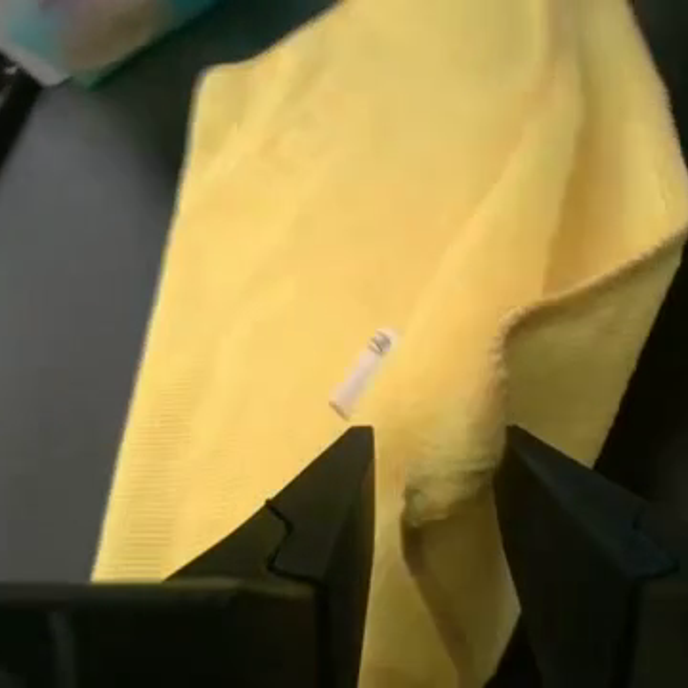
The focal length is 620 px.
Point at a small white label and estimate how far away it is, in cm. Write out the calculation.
Pixel: (343, 402)
Endpoints: (337, 411), (388, 330)
Size in pixels = √((388 - 337)² + (411 - 330)²) = 96 px
Real size ≈ 2.8 cm
Depth = focal length × real size / size in pixels = 620 × 2.8 / 96 = 18.1 cm
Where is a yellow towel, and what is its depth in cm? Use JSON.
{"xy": [436, 193], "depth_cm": 20.7}
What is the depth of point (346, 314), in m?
0.20
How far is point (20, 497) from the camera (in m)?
0.27
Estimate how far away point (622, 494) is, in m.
0.08
